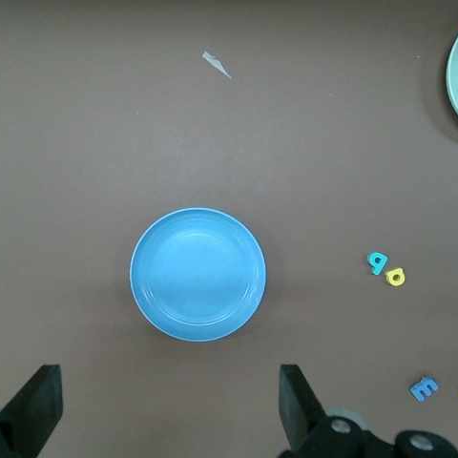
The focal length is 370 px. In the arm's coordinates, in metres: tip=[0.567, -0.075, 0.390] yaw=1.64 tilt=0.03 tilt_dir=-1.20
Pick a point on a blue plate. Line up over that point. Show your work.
Blue plate: at (197, 264)
Where the gripper would land: (195, 249)
Error right in the image ≈ 0.001 m
Error up in the image ≈ -0.023 m
Image right, in the arm's axes = (cos(yaw), sin(yaw)) = (cos(1.64), sin(1.64)) = (-0.069, 0.998)
Image up, in the arm's axes = (-sin(yaw), cos(yaw)) = (-0.998, -0.069)
Move = error right × image right + error up × image up = 0.001 × (-0.069, 0.998) + (-0.023) × (-0.998, -0.069) = (0.023, 0.003) m
Goal = tip + move = (0.567, -0.075) + (0.023, 0.003) = (0.590, -0.072) m
Length of the move = √(0.023² + 0.003²) = 0.023 m
Lined up before moving (within 0.02 m)? 0.023 ≥ 0.02, so no
